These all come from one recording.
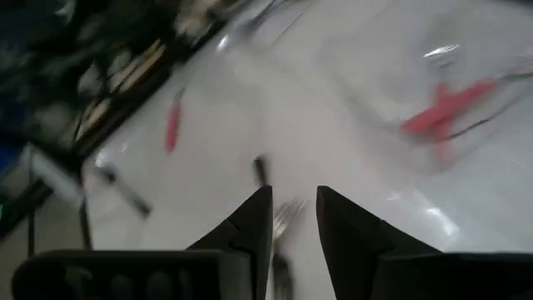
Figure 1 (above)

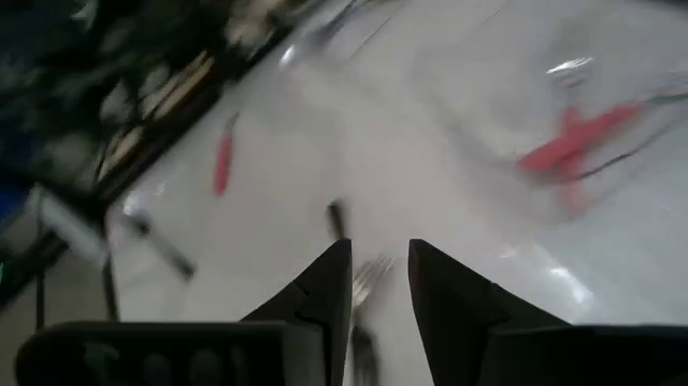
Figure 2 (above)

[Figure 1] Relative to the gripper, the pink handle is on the right.
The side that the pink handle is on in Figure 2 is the right.
